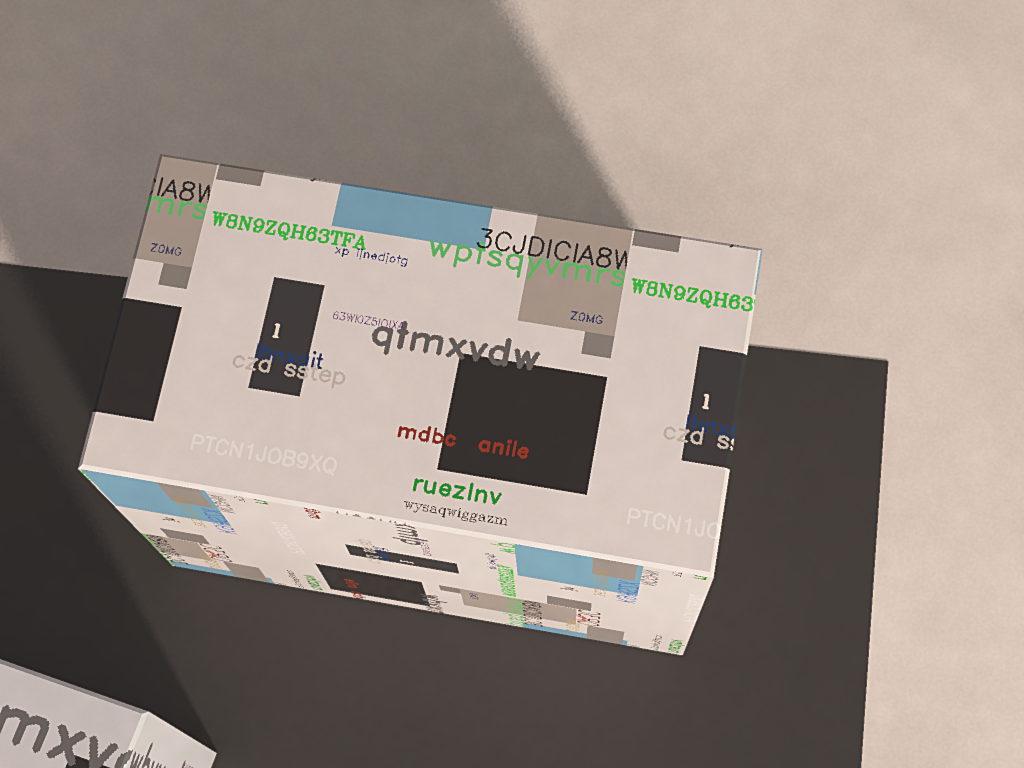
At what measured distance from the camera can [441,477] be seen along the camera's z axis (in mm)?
340

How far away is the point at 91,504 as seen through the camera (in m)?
0.432

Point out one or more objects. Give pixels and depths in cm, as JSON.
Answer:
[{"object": "box", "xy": [426, 401], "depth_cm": 34.4}]

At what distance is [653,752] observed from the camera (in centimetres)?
41.2

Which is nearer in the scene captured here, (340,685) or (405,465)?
(405,465)

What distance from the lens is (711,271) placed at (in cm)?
35.1

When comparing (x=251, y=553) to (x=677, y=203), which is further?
(x=677, y=203)

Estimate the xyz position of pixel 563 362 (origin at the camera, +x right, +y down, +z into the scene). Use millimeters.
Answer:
(10, -4, 346)

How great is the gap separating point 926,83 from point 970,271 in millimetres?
51

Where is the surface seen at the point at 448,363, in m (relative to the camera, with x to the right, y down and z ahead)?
(-0.012, -0.004, 0.347)

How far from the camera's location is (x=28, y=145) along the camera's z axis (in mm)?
462

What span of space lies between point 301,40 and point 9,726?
20.3cm

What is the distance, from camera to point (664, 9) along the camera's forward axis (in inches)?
18.46

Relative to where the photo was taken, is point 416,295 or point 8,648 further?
point 8,648

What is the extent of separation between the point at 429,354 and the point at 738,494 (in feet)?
0.367

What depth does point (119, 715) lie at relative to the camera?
13.46 inches

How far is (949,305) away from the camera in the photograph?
17.43 inches

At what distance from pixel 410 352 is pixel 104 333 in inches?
4.99
